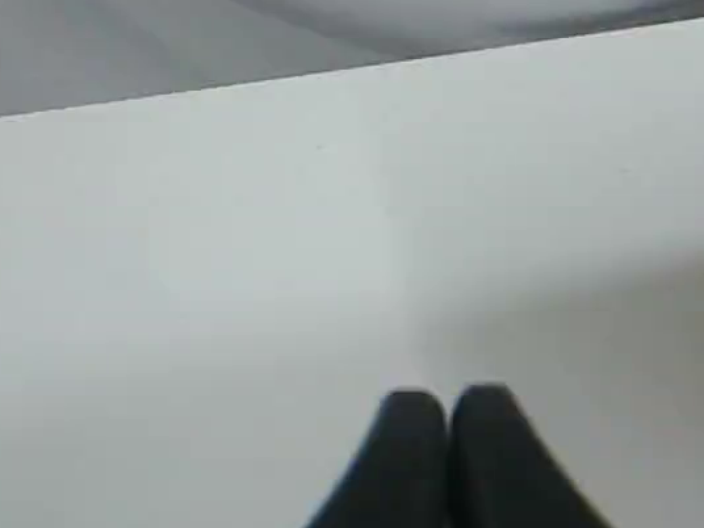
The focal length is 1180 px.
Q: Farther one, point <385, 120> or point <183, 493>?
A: My answer is point <385, 120>.
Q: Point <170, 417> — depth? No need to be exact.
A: 17 in or so.
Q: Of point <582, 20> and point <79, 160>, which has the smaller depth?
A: Point <79, 160> is closer.
